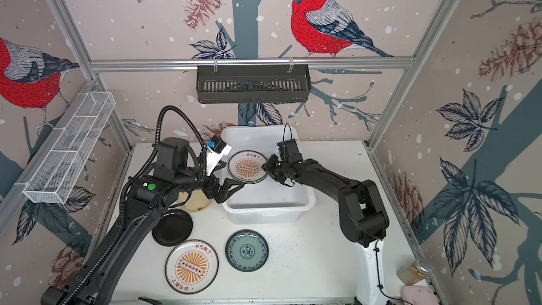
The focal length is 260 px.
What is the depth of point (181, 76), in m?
1.01
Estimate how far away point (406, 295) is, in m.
0.79
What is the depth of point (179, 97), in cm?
108.2
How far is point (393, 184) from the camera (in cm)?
110.9
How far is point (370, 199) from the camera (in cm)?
59.2
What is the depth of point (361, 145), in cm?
123.8
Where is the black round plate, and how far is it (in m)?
(175, 228), 0.937 m
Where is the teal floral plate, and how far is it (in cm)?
(247, 250), 90.0 cm
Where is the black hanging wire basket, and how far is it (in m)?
(215, 84), 0.955 m
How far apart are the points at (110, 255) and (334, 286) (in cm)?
70.9
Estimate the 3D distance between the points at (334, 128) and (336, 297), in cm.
73.5
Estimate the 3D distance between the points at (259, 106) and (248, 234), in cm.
55.3
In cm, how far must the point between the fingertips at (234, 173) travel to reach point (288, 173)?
20.0
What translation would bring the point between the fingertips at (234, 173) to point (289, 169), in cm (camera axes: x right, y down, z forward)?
17.2, -1.2, 10.1
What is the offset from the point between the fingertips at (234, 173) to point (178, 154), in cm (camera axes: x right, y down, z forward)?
-12.0, -4.6, -15.4
